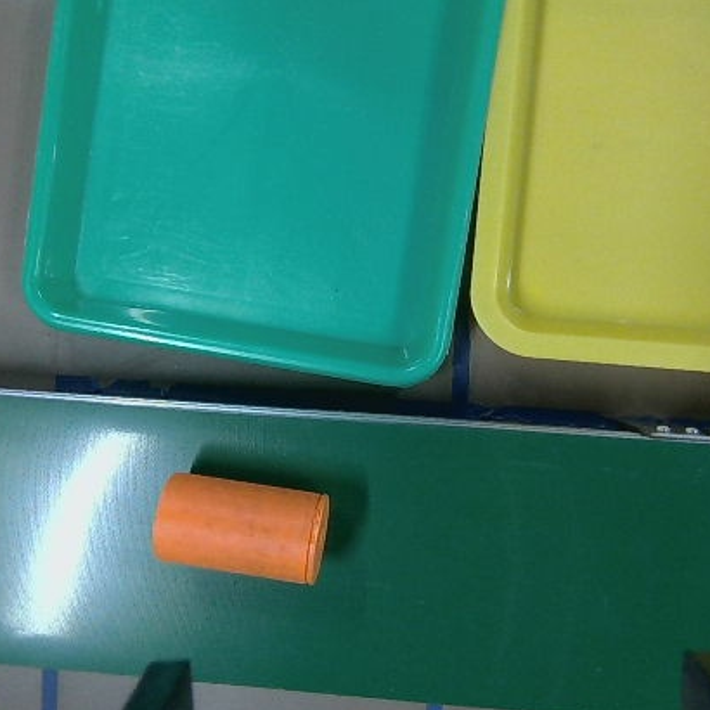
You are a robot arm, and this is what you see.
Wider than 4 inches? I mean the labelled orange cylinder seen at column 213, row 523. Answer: no
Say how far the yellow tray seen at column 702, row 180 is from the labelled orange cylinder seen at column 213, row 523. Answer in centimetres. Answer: 33 centimetres
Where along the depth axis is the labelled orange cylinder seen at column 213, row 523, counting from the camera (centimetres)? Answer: 41 centimetres
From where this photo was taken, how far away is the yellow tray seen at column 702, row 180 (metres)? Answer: 0.46 metres
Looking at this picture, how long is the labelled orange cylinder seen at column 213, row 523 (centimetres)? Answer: 9 centimetres
